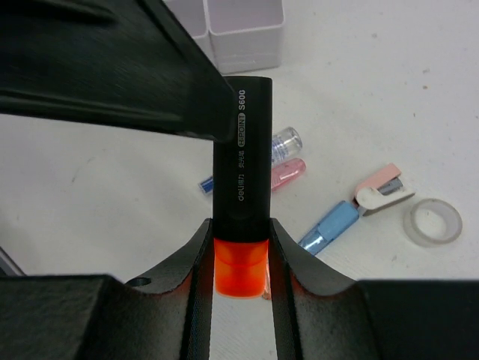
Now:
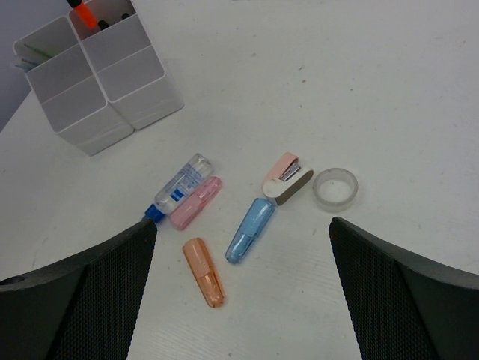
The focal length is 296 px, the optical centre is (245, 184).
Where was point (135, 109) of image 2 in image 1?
[231, 51]
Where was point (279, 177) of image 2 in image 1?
[377, 188]
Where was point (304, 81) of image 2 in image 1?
[425, 87]
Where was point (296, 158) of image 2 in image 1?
[399, 173]
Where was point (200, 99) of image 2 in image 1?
[300, 64]
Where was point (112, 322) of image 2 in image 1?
on the gripper
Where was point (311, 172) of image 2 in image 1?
[412, 194]
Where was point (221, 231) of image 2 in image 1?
[292, 221]
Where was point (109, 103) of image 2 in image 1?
[210, 33]
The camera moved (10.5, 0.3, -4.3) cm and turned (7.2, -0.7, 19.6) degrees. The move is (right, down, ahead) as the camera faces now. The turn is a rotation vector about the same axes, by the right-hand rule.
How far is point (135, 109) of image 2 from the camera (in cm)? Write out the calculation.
Match in image 1: (231, 51)
Lens distortion: small
With the camera's turn undone = (231, 51) rotated by (-7.2, 0.7, -19.6) degrees = (199, 104)
Parallax in x = 199 − 135 = 64 px
Pixels from centre = 199 − 245 = -46 px
Depth = (focal length × move right − pixels from centre × move ahead) ÷ parallax = (296 × 10.5 − (-46) × (-4.3)) ÷ 64 = (3108 − 197.8) ÷ 64 = 2910.2 ÷ 64 = 45.5 cm
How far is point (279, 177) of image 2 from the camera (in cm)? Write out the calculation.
Match in image 1: (377, 188)
Lens distortion: small
With the camera's turn undone = (377, 188) rotated by (-7.2, 0.7, -19.6) degrees = (381, 179)
Parallax in x = 381 − 279 = 102 px
Pixels from centre = 381 − 245 = 136 px
Depth = (focal length × move right − pixels from centre × move ahead) ÷ parallax = (296 × 10.5 − 136 × (-4.3)) ÷ 102 = (3108 − (-584.8)) ÷ 102 = 3692.8 ÷ 102 = 36.2 cm
